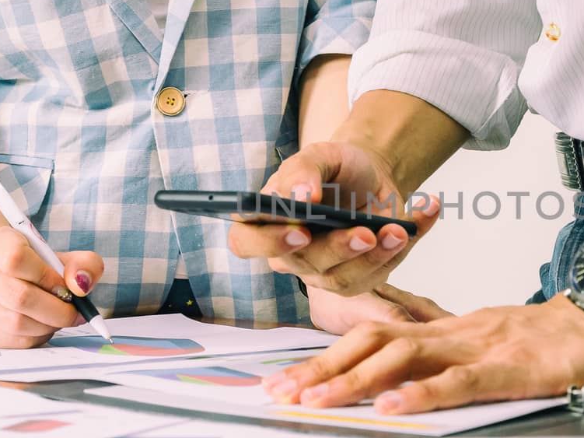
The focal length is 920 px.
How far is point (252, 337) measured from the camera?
84cm

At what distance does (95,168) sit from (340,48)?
0.30m

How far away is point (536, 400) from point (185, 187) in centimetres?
57

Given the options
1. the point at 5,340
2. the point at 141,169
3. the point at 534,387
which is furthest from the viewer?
the point at 141,169

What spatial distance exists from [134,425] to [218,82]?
59cm

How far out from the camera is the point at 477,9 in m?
0.92

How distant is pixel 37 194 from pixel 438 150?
435mm

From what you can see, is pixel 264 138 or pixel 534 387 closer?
pixel 534 387

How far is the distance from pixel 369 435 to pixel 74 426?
0.52 ft

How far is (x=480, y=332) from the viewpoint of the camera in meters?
0.58

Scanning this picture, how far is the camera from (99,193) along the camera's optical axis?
101 cm

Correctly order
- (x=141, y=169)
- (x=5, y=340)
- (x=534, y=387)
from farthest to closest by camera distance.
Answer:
(x=141, y=169) → (x=5, y=340) → (x=534, y=387)

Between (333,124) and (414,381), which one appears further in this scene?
(333,124)

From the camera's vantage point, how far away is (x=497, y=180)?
1797 mm

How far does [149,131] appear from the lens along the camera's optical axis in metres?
1.02

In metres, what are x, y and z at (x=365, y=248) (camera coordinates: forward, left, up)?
(0.74, -0.06, -0.02)

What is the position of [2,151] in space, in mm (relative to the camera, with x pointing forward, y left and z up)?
(1056, 314, 75)

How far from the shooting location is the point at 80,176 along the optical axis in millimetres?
1025

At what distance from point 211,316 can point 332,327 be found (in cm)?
17

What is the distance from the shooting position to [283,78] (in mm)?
1048

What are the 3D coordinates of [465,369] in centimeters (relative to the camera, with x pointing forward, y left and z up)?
(52, -10, -9)

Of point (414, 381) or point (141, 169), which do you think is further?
point (141, 169)

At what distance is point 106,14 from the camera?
3.32ft
